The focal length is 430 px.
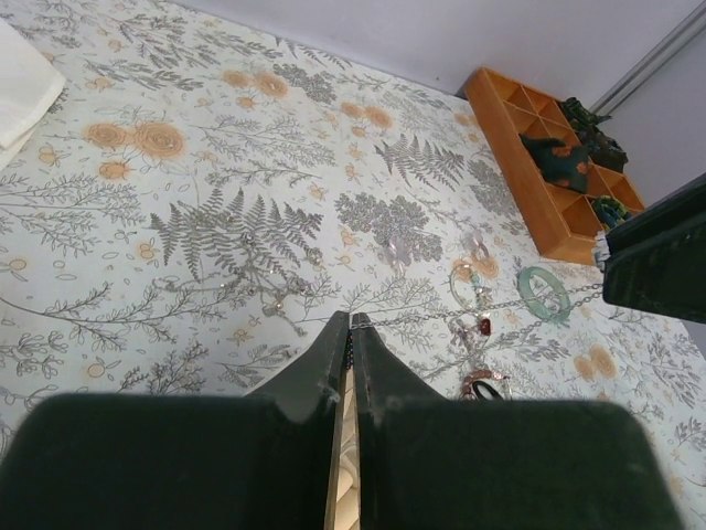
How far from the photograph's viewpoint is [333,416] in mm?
78

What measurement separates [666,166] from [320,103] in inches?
24.52

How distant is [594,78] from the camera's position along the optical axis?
2.588ft

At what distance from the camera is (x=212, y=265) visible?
342mm

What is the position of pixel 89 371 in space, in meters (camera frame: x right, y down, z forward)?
(-0.166, 0.063, 0.265)

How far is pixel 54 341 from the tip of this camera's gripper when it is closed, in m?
0.218

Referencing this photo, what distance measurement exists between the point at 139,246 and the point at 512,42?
0.652 meters

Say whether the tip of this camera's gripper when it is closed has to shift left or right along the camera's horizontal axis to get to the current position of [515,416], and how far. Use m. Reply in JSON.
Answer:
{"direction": "right", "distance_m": 0.017}

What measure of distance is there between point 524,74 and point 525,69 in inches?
0.44

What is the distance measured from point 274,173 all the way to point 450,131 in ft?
1.058

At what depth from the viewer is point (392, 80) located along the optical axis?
2.098 feet

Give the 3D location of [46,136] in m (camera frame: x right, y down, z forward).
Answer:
(-0.245, -0.107, 0.336)

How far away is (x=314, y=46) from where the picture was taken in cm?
62.2

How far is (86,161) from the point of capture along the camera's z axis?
34.0 cm

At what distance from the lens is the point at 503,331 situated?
45.3 centimetres

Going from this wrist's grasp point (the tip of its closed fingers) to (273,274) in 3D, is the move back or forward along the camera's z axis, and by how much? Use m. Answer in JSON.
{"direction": "forward", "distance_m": 0.214}

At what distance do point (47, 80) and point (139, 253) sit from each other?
0.562 feet

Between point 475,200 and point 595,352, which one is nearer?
point 595,352

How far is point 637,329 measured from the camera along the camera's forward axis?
57.8 centimetres

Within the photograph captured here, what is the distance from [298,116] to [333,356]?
43.9 centimetres

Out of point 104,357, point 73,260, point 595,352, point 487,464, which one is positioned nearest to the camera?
point 487,464

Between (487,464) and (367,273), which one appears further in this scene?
(367,273)

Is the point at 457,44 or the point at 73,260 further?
the point at 457,44

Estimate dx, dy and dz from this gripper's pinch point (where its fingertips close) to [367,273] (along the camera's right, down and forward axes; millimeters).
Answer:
(16, -16, 263)

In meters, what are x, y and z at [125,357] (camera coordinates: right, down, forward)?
(-0.150, 0.056, 0.278)

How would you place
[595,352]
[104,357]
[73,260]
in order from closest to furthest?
[104,357], [73,260], [595,352]

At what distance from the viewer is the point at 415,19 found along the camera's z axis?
617 mm
